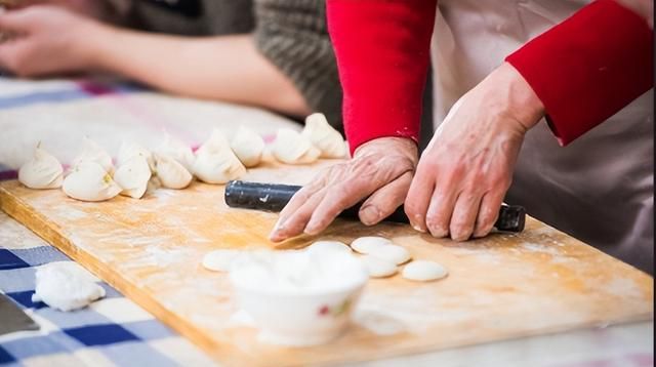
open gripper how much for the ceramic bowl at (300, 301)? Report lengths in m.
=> 0.093
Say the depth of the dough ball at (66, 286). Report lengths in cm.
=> 147.7
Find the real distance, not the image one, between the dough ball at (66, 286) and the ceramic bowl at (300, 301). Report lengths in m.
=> 0.253
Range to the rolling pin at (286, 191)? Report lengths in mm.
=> 1682
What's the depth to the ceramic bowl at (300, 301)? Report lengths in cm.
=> 131.8
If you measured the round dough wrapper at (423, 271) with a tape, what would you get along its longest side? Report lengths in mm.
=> 39
